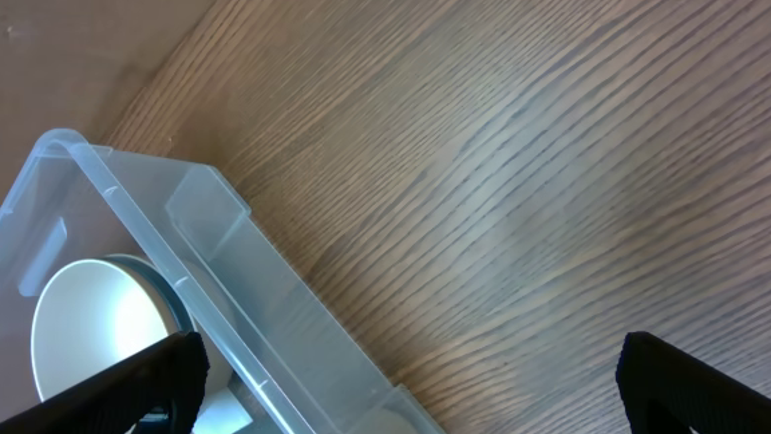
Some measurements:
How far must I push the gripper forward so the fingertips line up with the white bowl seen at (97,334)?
9.2 in
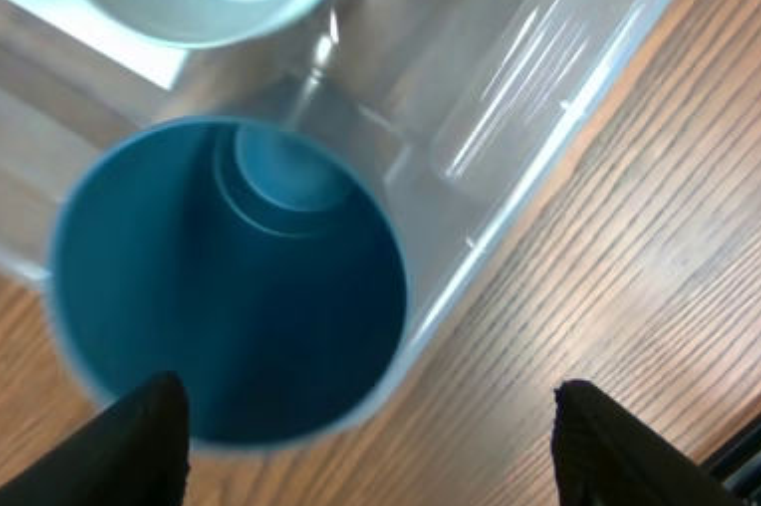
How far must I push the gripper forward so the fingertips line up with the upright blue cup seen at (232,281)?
5.5 in
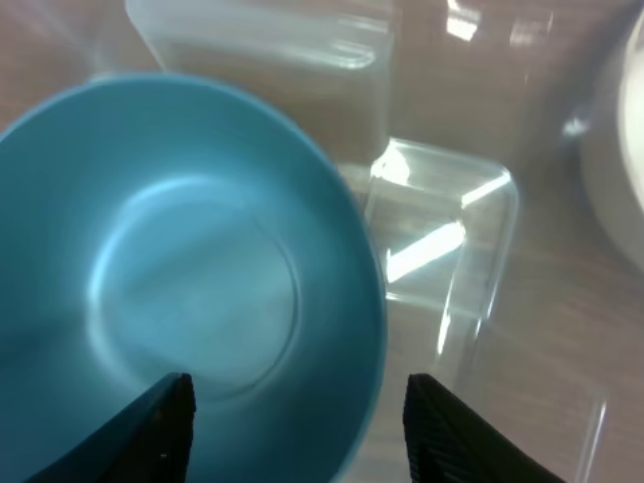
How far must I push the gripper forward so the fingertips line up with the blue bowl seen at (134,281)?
4.0 in
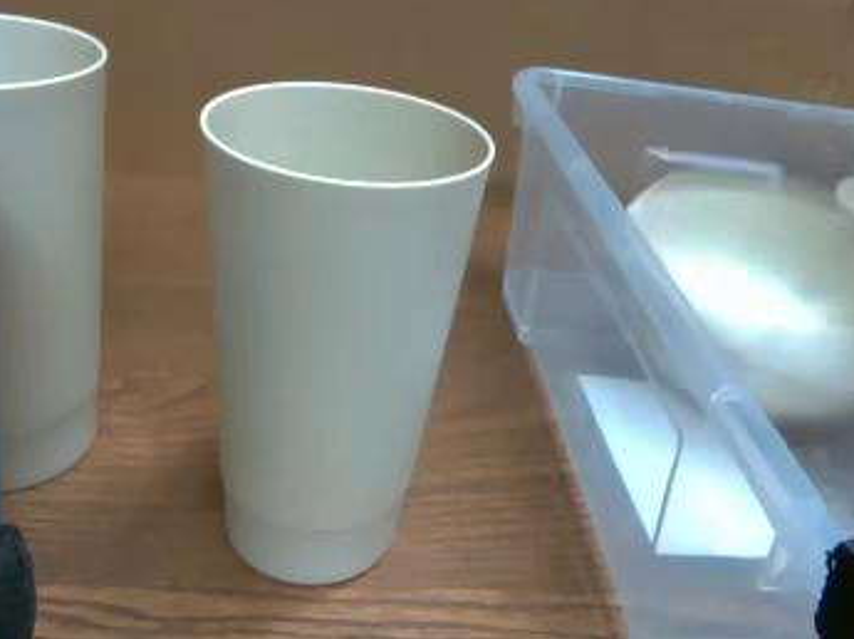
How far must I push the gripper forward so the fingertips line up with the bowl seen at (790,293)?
13.0 in
